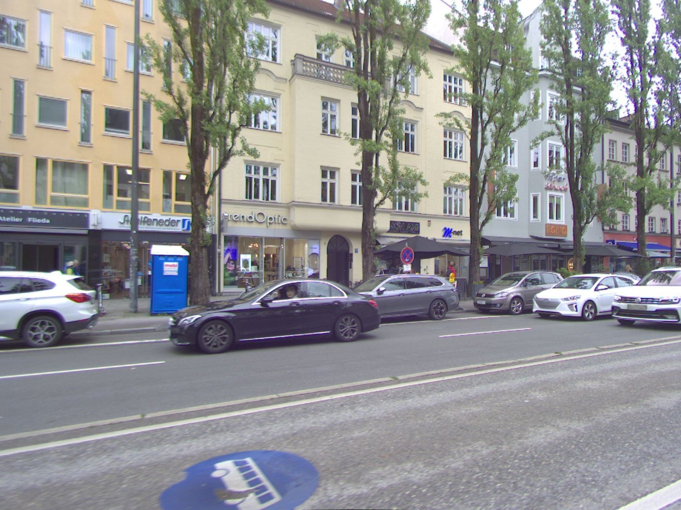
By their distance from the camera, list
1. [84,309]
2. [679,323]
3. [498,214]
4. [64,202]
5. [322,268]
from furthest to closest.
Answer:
[498,214], [322,268], [64,202], [679,323], [84,309]

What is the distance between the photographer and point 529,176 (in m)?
31.3

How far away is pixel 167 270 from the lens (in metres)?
14.4

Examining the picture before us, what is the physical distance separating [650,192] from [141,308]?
96.0 ft

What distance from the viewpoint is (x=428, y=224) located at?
27447 mm

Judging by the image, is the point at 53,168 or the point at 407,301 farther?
the point at 53,168

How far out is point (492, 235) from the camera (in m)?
28.5

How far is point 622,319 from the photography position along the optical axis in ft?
38.7

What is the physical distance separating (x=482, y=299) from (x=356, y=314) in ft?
25.1

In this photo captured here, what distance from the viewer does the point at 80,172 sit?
1992 cm

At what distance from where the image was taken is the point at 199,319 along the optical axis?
27.6 ft

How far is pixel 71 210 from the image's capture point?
19360mm

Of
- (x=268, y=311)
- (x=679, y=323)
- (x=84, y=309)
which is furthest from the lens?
(x=679, y=323)

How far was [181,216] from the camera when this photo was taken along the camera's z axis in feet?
69.3

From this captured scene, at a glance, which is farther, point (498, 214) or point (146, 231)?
point (498, 214)

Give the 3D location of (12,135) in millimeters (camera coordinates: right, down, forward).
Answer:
(-13952, -4878, 18527)

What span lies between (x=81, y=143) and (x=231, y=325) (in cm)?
1592

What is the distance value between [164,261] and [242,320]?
7.04 metres

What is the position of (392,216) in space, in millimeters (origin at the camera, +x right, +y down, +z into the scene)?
(3309, -2328, 26310)

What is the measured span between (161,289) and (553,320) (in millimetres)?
12427

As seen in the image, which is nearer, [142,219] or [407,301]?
[407,301]

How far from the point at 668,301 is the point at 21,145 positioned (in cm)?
2427

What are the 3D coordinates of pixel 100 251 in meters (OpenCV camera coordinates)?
(-11.30, -0.15, 20.31)
